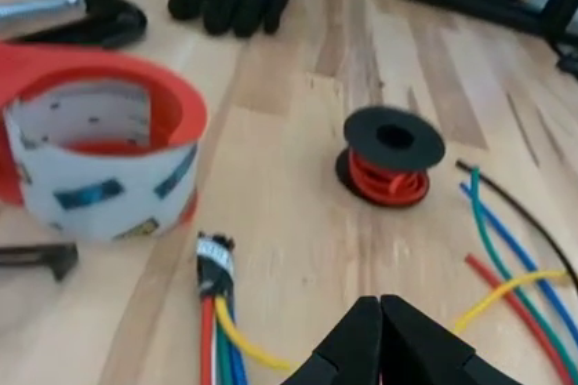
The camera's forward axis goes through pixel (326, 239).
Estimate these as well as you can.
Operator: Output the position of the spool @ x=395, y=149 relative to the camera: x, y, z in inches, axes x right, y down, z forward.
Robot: (1.7, -2.3, 11.3)
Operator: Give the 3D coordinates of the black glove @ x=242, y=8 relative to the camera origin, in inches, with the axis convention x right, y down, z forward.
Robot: (-3.1, -8.5, 16.4)
